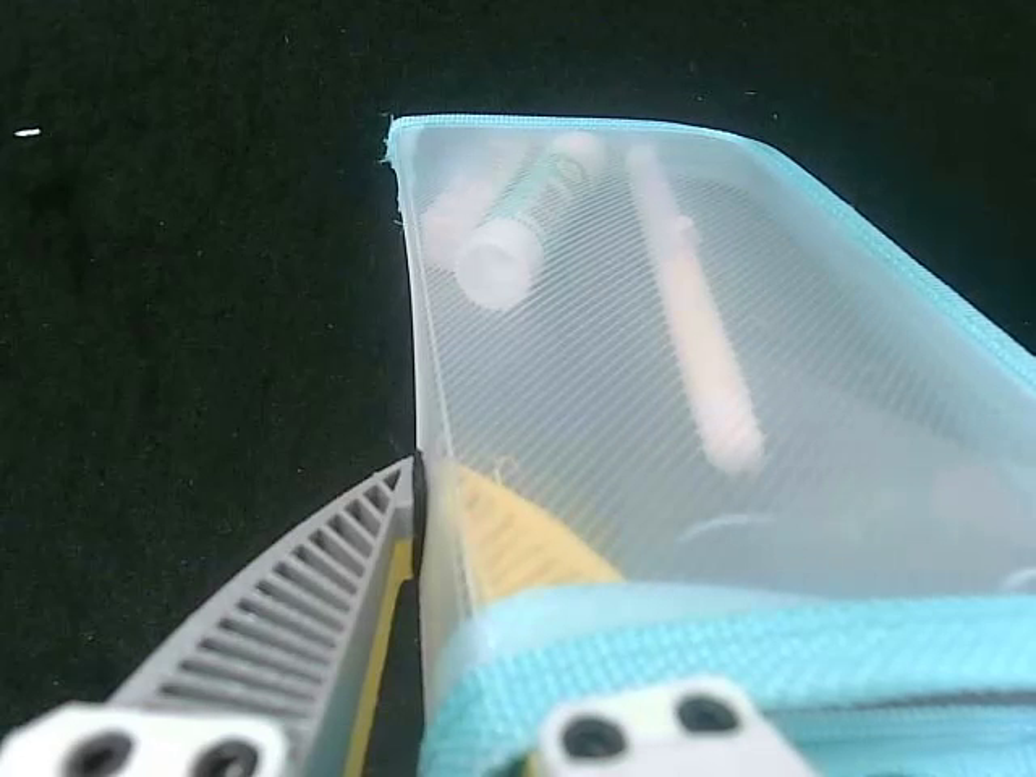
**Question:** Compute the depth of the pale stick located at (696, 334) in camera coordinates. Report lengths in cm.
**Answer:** Its depth is about 23.2 cm.

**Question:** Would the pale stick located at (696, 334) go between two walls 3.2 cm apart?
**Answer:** Yes

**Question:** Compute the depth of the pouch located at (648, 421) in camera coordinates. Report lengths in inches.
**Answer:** I'd estimate 8.7 in.

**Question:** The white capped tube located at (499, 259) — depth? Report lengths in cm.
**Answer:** About 23.8 cm from the camera.

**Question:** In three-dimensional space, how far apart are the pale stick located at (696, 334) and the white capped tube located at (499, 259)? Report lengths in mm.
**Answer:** I get 67 mm.

